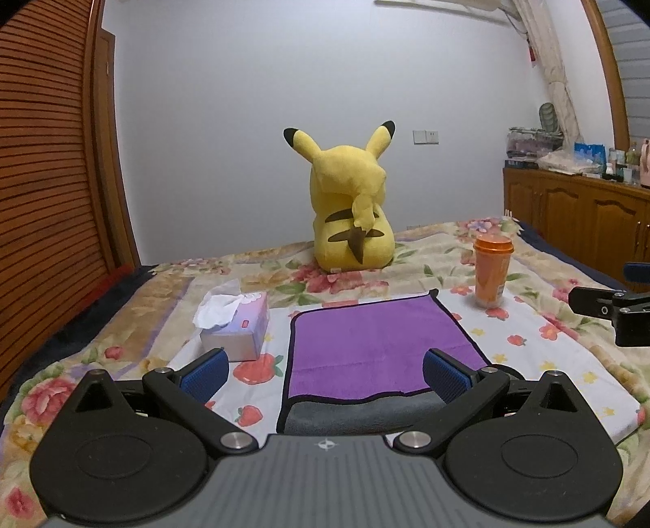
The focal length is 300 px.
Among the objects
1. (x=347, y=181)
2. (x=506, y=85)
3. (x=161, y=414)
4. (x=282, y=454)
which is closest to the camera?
(x=282, y=454)

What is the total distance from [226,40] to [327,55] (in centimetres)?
63.7

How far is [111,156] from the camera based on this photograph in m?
1.414

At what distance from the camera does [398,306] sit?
580 millimetres

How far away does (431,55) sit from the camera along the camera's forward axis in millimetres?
1464

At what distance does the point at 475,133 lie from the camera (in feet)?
5.442

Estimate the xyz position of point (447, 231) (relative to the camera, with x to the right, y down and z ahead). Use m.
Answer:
(0.454, -0.189, 1.075)

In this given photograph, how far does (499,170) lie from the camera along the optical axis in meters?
1.760

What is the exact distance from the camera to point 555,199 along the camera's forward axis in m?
1.293

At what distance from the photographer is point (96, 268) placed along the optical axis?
0.728 metres

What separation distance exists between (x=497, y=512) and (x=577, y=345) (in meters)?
0.515

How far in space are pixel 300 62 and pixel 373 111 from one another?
540 mm

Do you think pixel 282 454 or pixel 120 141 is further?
pixel 120 141

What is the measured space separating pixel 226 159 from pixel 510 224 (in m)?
1.543

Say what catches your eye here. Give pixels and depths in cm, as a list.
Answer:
- floral bed (549, 260): 75.7 cm
- yellow plush (351, 215): 80.3 cm
- purple towel (378, 345): 46.7 cm

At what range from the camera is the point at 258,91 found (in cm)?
149.6

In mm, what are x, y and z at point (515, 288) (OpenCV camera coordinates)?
(447, 18, 624)

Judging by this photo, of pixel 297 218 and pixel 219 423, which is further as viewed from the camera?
pixel 297 218
